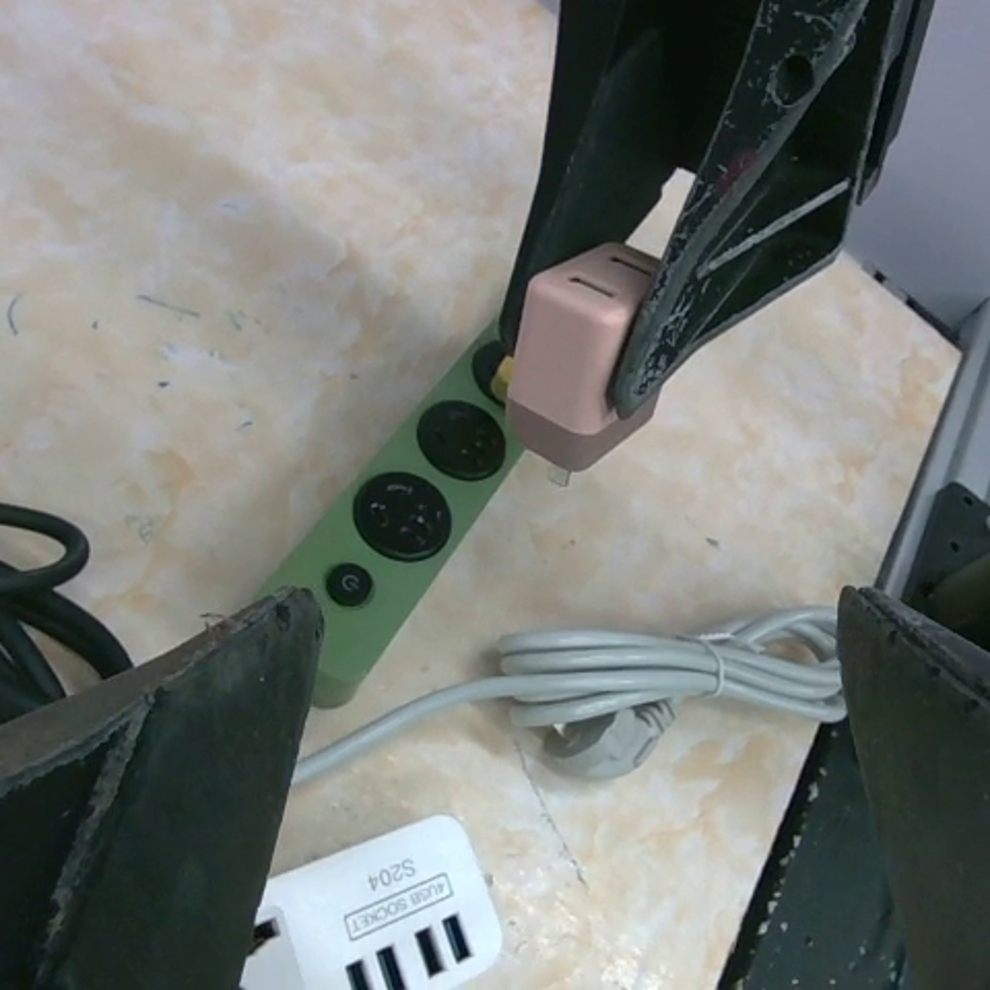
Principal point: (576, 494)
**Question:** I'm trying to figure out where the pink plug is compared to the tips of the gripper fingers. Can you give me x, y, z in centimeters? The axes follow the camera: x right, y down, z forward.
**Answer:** (0.2, -6.4, 5.2)

